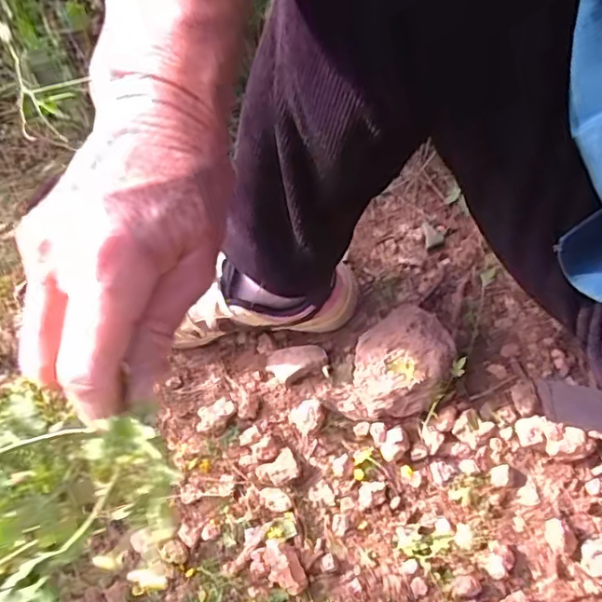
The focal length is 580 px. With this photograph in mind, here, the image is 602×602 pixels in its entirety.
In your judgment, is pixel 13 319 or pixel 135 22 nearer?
pixel 135 22

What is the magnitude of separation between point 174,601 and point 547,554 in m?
0.359

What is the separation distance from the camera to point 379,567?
515 mm

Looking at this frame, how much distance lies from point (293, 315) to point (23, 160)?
0.415 metres

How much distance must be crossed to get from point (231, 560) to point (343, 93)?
430mm

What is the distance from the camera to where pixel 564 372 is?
22.53 inches

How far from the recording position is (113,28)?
0.786 feet

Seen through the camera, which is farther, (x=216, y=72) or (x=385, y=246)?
(x=385, y=246)

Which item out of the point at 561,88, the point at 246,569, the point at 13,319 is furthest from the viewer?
the point at 13,319

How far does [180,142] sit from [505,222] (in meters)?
0.225

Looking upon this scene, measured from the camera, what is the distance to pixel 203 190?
0.716 feet

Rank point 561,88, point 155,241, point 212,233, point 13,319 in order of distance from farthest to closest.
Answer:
1. point 13,319
2. point 561,88
3. point 212,233
4. point 155,241

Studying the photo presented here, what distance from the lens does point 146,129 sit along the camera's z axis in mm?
219

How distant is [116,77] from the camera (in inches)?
9.13

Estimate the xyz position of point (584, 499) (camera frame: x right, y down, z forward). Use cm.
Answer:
(26.3, 18.5, 51.9)

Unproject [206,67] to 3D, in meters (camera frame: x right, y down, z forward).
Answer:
(-0.035, -0.082, 0.227)

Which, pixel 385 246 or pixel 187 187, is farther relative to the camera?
pixel 385 246

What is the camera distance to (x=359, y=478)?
55.1 cm

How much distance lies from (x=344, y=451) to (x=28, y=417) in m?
0.358

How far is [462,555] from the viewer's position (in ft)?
1.668

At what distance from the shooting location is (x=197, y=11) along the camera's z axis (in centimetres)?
22.6

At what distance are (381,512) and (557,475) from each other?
16.8 cm

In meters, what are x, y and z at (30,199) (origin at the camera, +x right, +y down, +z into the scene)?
(-0.315, -0.111, 0.691)
